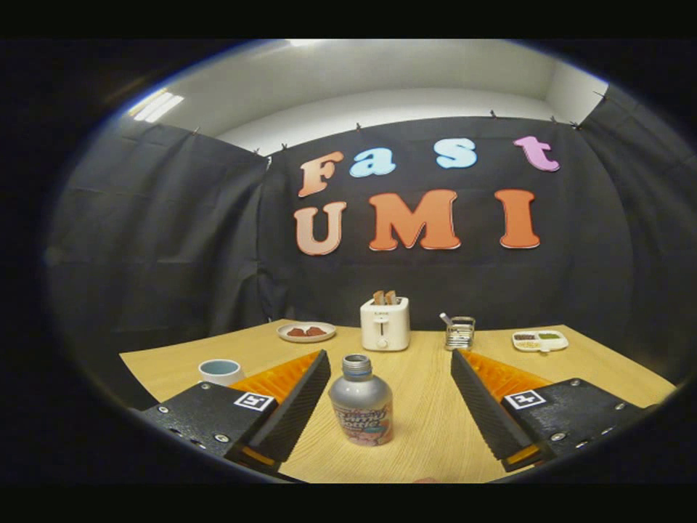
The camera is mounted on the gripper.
**i need the depth for the wooden table near 420,414
(A) 287 mm
(B) 572 mm
(C) 2267 mm
(D) 1138 mm**
A

**I'm trying to tell which is farther from the camera, the small silver bottle near 361,399 or the divided white dish near 539,341.
(A) the small silver bottle
(B) the divided white dish**
B

**What distance is there between the small silver bottle near 361,399 and the divided white dish near 539,341?
(A) 900 mm
(B) 554 mm**
B

**camera distance: the spot at 462,309 less than the spot at 250,263?
(A) No
(B) Yes**
B

**depth from camera for the spot at 364,189
(A) 976 mm
(B) 686 mm**
A

**how far the wooden table near 420,414 from the spot at 364,189
(A) 3249 mm
(B) 1742 mm
(C) 6061 mm
(D) 934 mm**
D

**Taking the spot at 443,197 as the reference, how far behind it is the spot at 219,181 in depth?
(A) 590 mm
(B) 80 mm
(C) 303 mm
(D) 155 mm**
D

